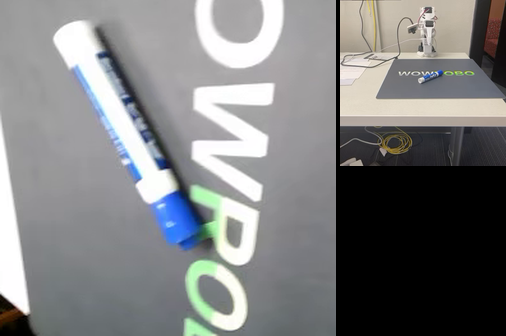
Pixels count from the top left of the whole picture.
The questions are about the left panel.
Looking at the picture, what's the actual width of the blue marker near [128, 135] in cm?
Answer: 2.0 cm
Actual length of the blue marker near [128, 135], please. Report lengths in cm.
Answer: 11.9 cm
how far away is the blue marker near [128, 135] from the camera in this shot
Report lengths in cm.
Answer: 20.8 cm
